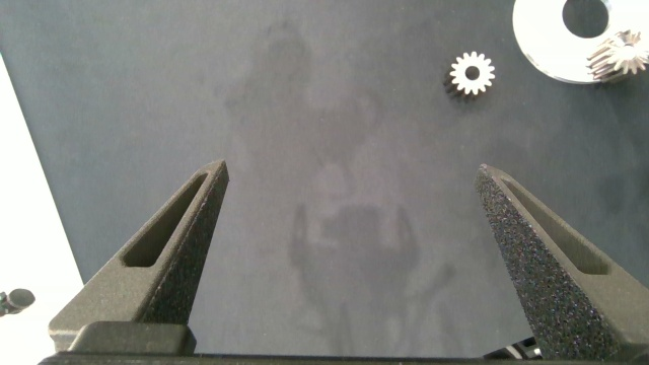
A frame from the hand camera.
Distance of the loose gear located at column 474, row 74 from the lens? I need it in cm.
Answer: 32.9
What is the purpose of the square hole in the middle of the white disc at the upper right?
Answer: The hole in the white disc is round rather than square, and its purpose cannot be determined from the photo.
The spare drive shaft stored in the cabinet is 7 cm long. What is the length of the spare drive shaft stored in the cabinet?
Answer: The spare drive shaft is 7 cm long.
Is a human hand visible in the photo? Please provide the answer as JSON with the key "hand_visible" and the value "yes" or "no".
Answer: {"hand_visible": "no"}
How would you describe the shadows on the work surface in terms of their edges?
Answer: Soft and diffuse
